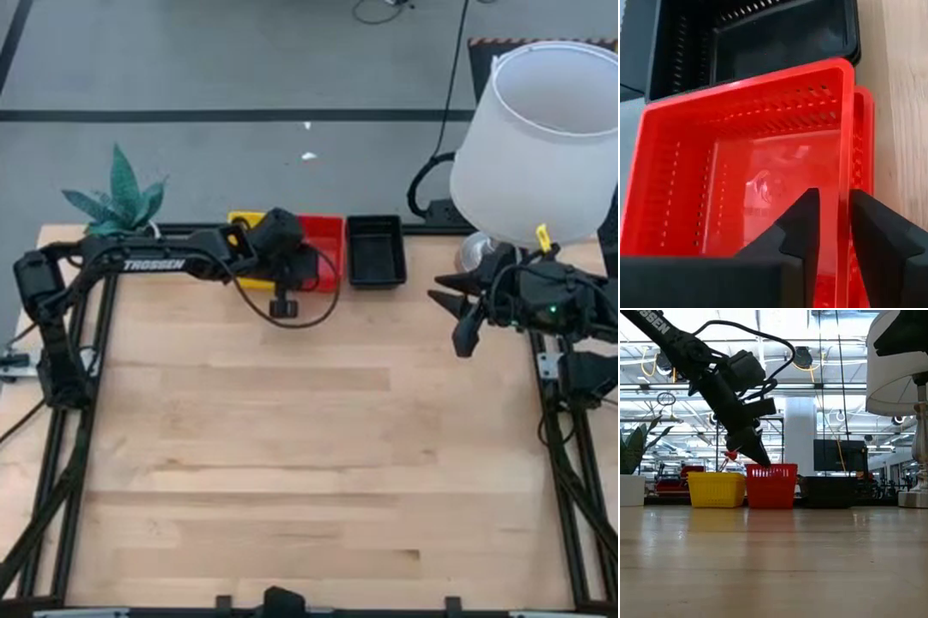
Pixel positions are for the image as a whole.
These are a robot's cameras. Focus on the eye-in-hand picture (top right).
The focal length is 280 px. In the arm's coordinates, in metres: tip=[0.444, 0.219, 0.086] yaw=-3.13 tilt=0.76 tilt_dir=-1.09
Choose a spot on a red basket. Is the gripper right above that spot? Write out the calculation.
Red basket: pixel (740, 163)
Where the gripper would land: (875, 221)
Gap right in the image: about -0.098 m
Gap up in the image: about 0.046 m
Image right, in the arm's axes = (cos(yaw), sin(yaw)) = (cos(-3.13), sin(-3.13)) = (-1.000, -0.012)
Image up, in the arm's axes = (-sin(yaw), cos(yaw)) = (0.012, -1.000)
Move = gap right * image right + gap up * image up = -0.098 * (-1.000, -0.012) + 0.046 * (0.012, -1.000) = (0.099, -0.045) m
Target = tip + move = (0.444, 0.219) + (0.099, -0.045) = (0.543, 0.174) m
Length of the move = sqrt(0.099^2 + (-0.045)^2) = 0.109 m
Lined up (within 0.02 m)? 0.109 >= 0.02, so no
